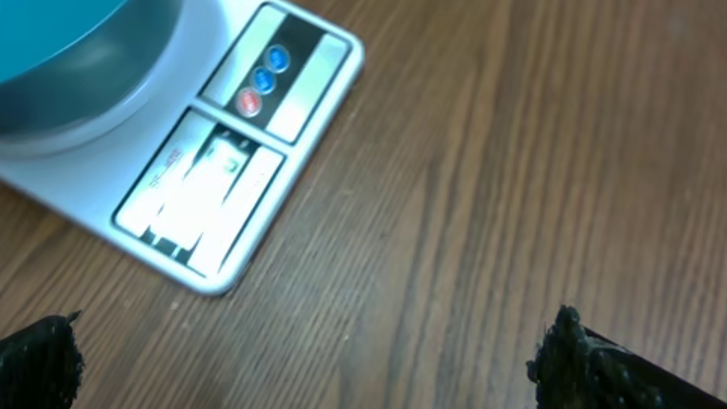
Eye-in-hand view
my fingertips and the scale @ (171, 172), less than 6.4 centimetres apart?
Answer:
No
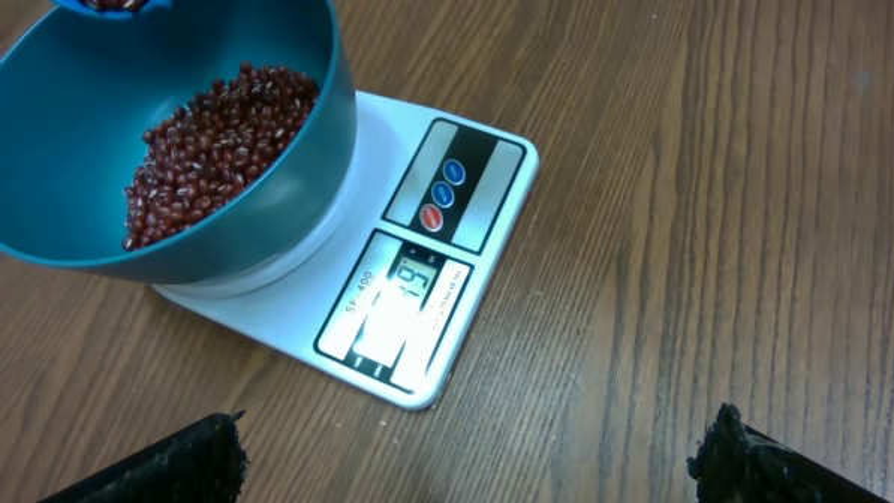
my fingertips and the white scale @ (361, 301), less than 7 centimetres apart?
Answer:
No
